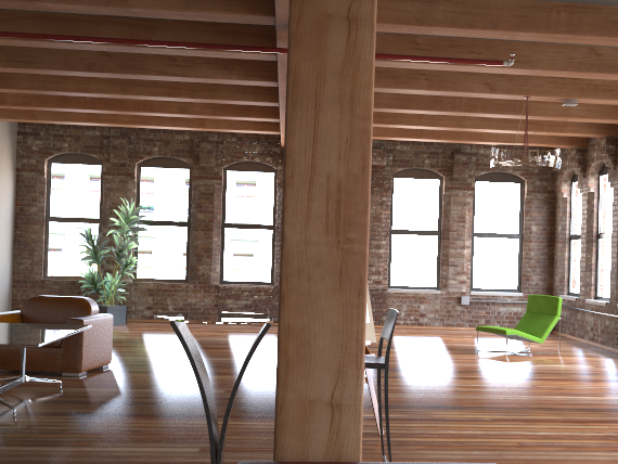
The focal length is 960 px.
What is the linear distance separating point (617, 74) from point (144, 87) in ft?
18.9

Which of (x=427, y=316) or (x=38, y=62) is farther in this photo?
(x=427, y=316)

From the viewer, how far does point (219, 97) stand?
39.5 feet

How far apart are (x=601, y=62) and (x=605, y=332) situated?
5935 mm

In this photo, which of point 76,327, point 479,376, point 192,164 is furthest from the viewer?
point 192,164

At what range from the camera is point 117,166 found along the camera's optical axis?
1672 centimetres

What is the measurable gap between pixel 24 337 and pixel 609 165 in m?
9.21

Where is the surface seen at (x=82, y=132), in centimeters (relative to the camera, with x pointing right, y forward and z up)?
(-381, 1677, 168)

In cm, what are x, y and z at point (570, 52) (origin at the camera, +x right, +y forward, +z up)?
(254, 918, 175)

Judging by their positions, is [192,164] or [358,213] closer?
[358,213]

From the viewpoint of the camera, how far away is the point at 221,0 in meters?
7.63

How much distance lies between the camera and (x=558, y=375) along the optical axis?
10481 mm

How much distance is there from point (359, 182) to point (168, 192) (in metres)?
14.0

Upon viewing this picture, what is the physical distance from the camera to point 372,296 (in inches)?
664

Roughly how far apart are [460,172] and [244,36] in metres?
8.41

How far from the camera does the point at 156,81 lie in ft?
39.4

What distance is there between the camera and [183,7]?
25.0 feet

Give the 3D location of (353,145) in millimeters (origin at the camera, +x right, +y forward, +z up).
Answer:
(152, 3220, 288)

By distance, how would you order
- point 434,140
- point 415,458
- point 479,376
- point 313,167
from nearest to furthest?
1. point 313,167
2. point 415,458
3. point 479,376
4. point 434,140

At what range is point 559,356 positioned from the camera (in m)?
12.6

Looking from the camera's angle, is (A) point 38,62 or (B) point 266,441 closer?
(B) point 266,441

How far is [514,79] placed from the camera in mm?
10636

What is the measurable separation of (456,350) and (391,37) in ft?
17.6
